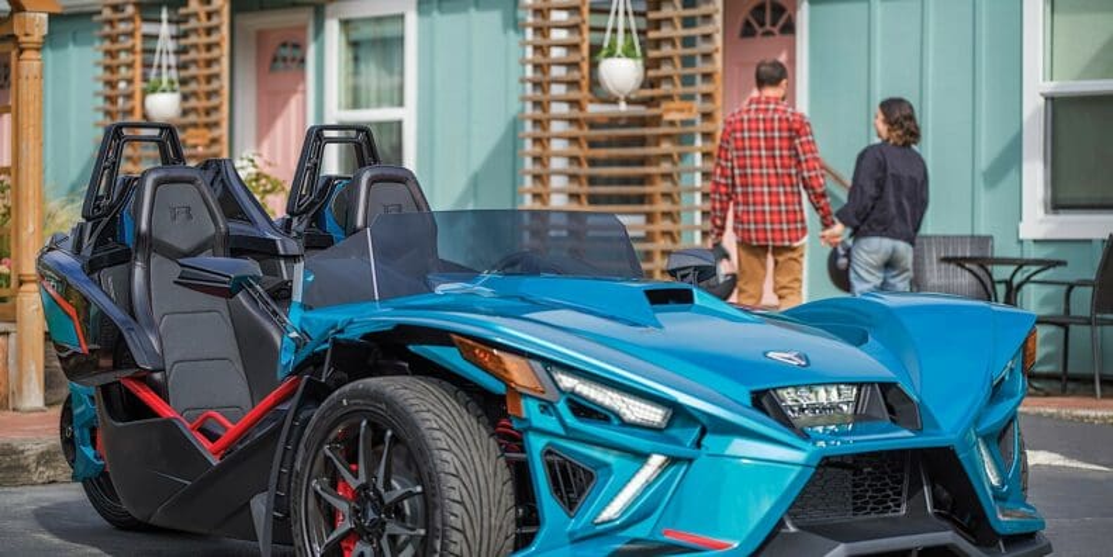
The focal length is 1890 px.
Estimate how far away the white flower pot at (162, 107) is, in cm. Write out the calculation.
Endpoints: (143, 107), (181, 107)
Real size: about 34.6 cm
Size in the image = 181 - 143 = 38 px
Depth = focal length * real size / size in the image = 1890 * 34.6 / 38 = 1720.9 cm
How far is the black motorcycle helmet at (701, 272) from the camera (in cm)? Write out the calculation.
Endpoints: (666, 273), (734, 273)
Real size: about 21.6 cm
Size in the image = 734 - 666 = 68 px
Depth = focal length * real size / size in the image = 1890 * 21.6 / 68 = 600.4 cm
